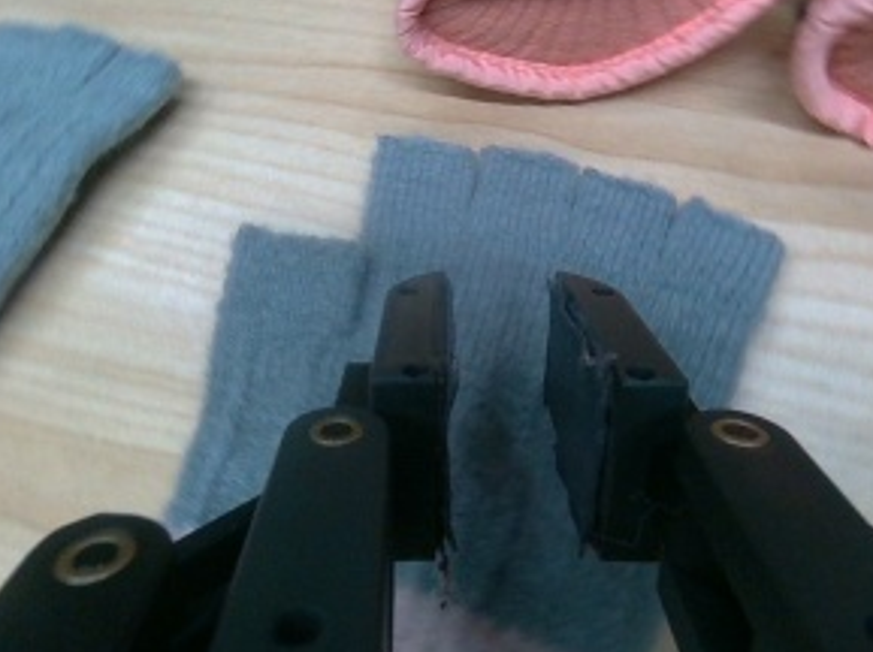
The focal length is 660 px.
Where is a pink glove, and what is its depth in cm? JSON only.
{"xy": [545, 19], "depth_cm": 15.8}
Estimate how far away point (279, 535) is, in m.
0.06
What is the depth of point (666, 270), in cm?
14.5
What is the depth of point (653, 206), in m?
0.15
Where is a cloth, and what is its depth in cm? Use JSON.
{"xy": [493, 215], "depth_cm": 15.3}
